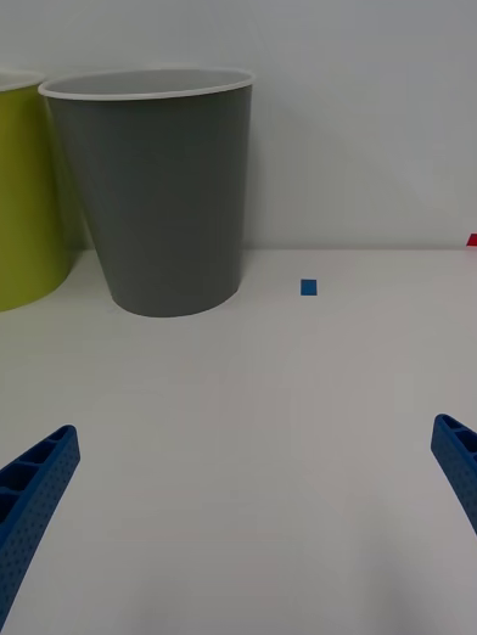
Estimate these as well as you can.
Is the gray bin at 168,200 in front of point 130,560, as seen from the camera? No.
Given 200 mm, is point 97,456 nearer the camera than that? No.
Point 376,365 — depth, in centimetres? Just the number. 44.2
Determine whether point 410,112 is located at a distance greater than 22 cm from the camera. Yes.
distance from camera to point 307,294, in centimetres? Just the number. 54.7
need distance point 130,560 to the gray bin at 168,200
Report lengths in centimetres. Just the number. 29.0
